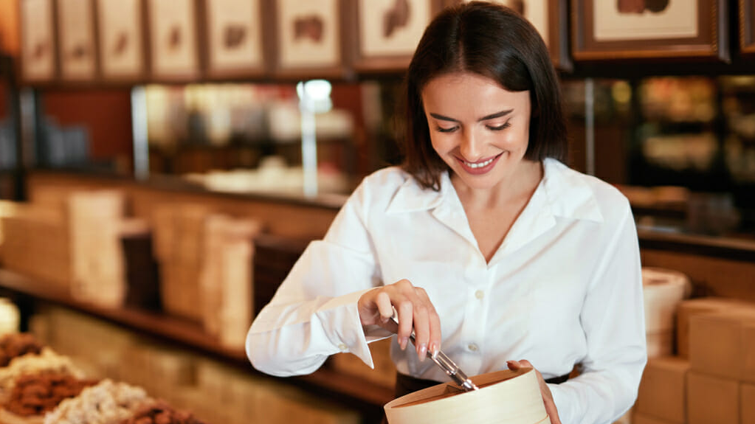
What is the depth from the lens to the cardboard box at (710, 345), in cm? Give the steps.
Edge pixels: (714, 313), (715, 375)
Actual size parallel to the image plane ≈ 13.0 cm
Size in the image = √((715 − 714)² + (375 − 313)²) = 62 px
Focal length ≈ 960 px
Depth = focal length × actual size ÷ size in the image = 960 × 13.0 ÷ 62 = 201.3 cm
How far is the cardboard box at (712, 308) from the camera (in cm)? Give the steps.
Edge pixels: (677, 355), (739, 301)
Actual size parallel to the image plane ≈ 18.5 cm
Size in the image = √((739 − 677)² + (355 − 301)²) = 82 px
Depth = focal length × actual size ÷ size in the image = 960 × 18.5 ÷ 82 = 216.6 cm
